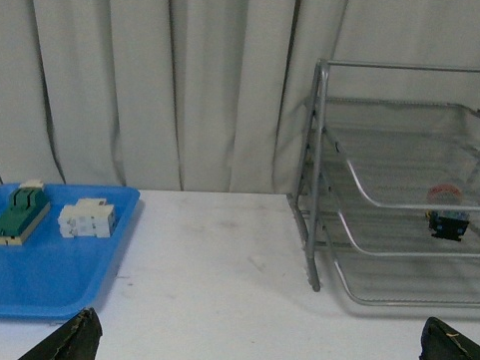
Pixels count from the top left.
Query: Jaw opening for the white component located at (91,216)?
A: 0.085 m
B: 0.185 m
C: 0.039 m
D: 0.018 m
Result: A
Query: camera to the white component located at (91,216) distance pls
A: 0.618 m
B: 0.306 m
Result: A
